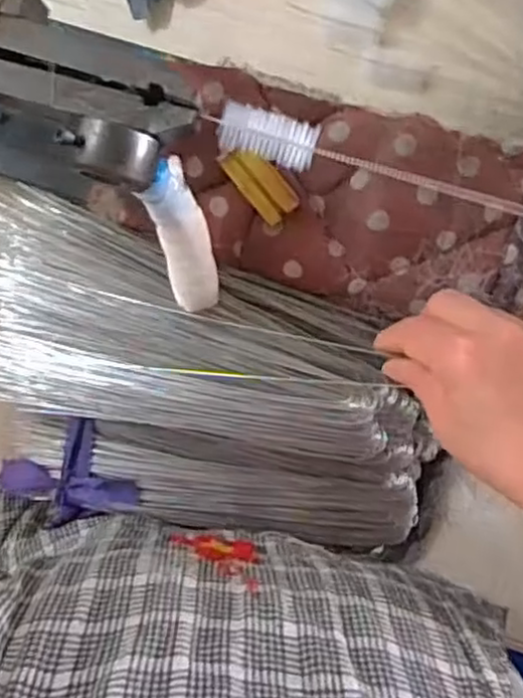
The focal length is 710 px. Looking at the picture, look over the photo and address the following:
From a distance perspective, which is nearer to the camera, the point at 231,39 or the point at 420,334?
the point at 420,334

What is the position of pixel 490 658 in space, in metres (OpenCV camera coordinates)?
(0.098, 0.133, 0.308)

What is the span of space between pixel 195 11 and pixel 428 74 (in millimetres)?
160

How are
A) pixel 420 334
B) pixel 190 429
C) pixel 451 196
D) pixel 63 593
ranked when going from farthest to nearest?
pixel 190 429 > pixel 451 196 > pixel 420 334 > pixel 63 593

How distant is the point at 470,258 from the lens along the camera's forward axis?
0.403m

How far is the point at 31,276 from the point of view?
45.8cm

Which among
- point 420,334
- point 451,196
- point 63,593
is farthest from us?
point 451,196

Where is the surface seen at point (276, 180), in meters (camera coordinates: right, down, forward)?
(0.008, -0.097, 0.406)

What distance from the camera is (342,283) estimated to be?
0.420m

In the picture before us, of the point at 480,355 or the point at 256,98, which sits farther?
the point at 256,98

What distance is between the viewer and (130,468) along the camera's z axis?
18.06 inches

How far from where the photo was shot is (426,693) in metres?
0.280

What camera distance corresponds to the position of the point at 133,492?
18.00 inches

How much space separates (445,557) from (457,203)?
23.4 cm

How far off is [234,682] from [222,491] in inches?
7.56

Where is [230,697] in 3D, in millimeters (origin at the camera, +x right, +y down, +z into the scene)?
(-11, 127, 259)

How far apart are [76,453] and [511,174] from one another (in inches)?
12.47

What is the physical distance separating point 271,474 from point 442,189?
201mm

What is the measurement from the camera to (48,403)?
0.452 metres

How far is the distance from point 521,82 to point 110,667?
0.419 meters

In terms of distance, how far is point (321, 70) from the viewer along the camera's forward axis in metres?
0.462

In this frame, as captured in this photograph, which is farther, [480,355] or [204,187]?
[204,187]

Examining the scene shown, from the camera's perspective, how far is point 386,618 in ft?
1.025
